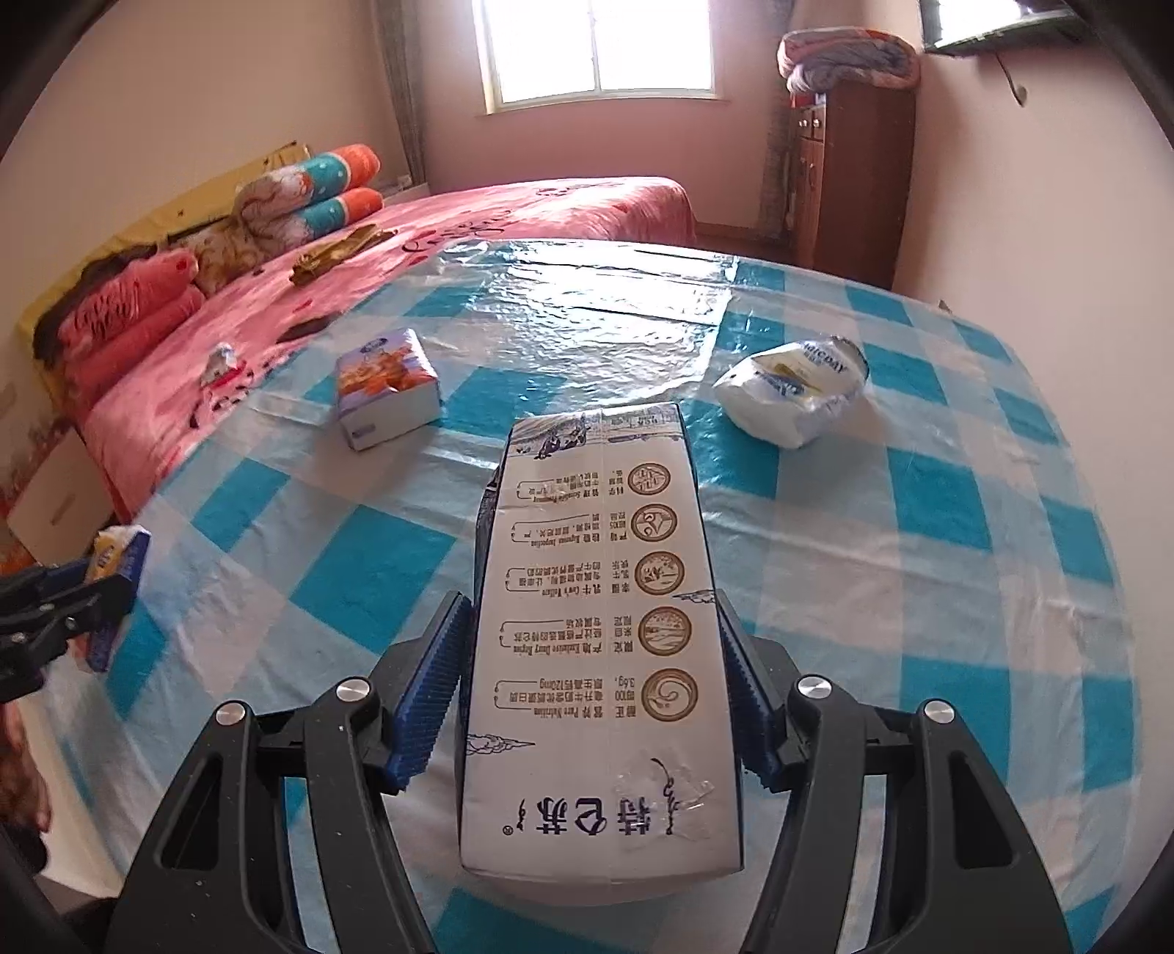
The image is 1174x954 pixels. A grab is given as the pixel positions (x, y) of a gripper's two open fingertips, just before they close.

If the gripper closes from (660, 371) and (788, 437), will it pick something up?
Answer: No

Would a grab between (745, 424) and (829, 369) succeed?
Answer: No

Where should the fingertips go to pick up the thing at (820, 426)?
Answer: [[739, 357], [858, 430]]

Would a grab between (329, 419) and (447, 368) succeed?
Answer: Yes

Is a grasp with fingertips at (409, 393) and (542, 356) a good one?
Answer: No

